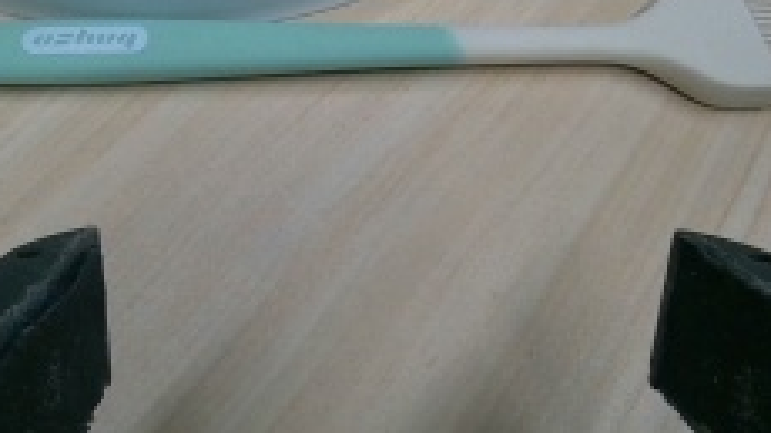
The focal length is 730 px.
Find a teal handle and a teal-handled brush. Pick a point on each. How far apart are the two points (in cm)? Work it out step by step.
Teal handle: pixel (8, 52), depth ≈ 14.2 cm
Teal-handled brush: pixel (745, 45), depth ≈ 15.6 cm
Difference across the image ≈ 15.3 cm
Depth difference = 15.6 − 14.2 = 1.4 cm
Straight-line distance = √(difference across the image² + depth difference²) = √(15.3² + 1.4²) = 15.4 cm
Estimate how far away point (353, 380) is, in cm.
12.4
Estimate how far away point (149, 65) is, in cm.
14.5
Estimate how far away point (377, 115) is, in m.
0.150
